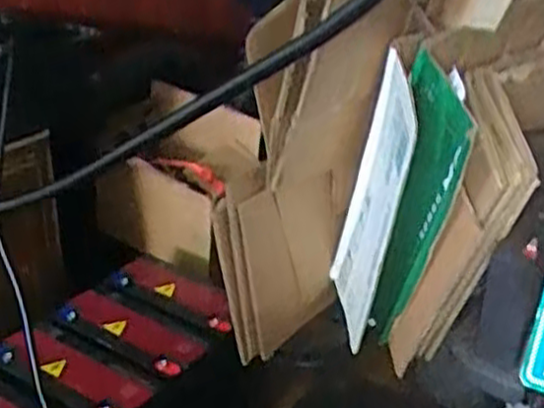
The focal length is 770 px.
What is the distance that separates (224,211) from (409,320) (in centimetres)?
18.5

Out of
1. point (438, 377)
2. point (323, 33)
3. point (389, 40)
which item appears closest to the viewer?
point (323, 33)

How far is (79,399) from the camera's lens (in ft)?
2.16

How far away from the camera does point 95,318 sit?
71.9 centimetres

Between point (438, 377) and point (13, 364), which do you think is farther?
point (438, 377)

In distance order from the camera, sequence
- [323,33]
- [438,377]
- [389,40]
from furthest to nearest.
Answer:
1. [438,377]
2. [389,40]
3. [323,33]

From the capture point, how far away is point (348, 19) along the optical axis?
0.60 meters

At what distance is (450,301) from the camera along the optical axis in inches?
25.03

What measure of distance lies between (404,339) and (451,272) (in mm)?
84

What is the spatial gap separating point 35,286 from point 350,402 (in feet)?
1.05

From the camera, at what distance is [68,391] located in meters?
0.66

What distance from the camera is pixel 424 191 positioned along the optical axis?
59.8 centimetres

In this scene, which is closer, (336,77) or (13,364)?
(336,77)

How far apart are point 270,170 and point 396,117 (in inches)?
4.38

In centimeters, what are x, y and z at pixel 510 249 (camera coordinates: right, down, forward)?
(18.4, 3.5, 59.1)

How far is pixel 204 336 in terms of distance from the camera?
730mm

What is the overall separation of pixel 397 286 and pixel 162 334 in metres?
0.23

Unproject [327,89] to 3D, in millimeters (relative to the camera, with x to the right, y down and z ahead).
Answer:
(44, -91, 614)

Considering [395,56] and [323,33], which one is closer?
[323,33]

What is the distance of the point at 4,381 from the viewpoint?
653 mm

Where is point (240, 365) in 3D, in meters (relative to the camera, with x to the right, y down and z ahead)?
(-0.028, 0.148, 0.710)

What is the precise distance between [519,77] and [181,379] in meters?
0.41

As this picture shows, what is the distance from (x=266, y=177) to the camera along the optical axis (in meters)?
0.64
